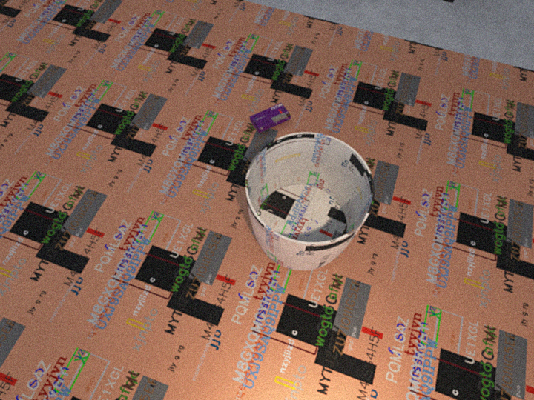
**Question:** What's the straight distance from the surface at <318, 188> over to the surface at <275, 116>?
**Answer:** Around 127 mm.

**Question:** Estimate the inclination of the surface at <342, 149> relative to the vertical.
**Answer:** Around 1 degree.

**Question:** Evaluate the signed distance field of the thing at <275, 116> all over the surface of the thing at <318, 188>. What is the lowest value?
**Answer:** Around 92 mm.

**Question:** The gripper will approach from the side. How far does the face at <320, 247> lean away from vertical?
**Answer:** Around 0 degrees.

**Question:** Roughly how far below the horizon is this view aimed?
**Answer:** Around 63 degrees.

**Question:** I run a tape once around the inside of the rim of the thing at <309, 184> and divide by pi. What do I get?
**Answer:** Around 127 mm.

